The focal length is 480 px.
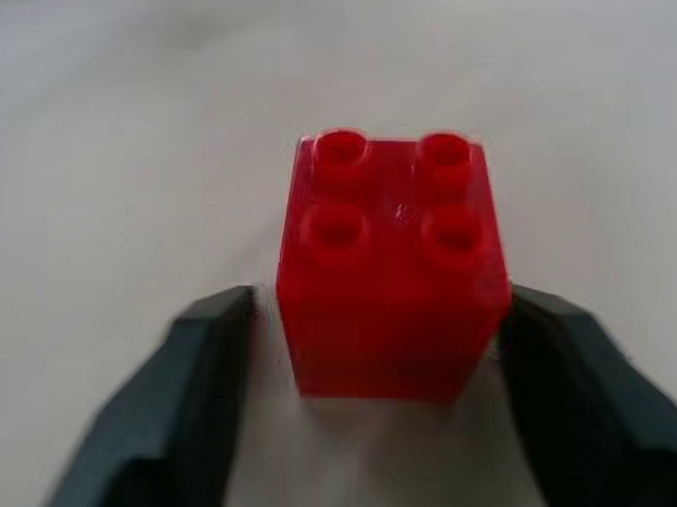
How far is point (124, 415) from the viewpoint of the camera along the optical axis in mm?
63

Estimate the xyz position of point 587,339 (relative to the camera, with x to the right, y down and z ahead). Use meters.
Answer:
(0.038, 0.013, 0.071)

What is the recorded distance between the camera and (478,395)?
0.302 ft

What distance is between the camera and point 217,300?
8.8cm

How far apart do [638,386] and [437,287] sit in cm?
3.0

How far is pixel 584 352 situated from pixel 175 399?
0.191 feet

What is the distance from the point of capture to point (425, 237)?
72 millimetres

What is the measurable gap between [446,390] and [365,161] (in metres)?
0.044

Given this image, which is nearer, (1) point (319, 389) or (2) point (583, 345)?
(2) point (583, 345)

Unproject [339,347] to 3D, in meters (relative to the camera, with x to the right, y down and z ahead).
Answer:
(0.000, 0.016, 0.080)

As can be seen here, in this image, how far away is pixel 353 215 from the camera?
0.073 metres

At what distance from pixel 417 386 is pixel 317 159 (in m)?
0.045

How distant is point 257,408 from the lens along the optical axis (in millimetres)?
93

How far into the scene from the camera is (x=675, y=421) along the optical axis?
6.1 cm

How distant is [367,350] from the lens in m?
0.080

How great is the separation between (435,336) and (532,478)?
3.2 centimetres

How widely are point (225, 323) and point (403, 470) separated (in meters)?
0.042

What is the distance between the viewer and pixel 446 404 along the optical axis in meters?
0.092

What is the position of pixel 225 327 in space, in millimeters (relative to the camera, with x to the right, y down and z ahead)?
(-19, 13, 82)
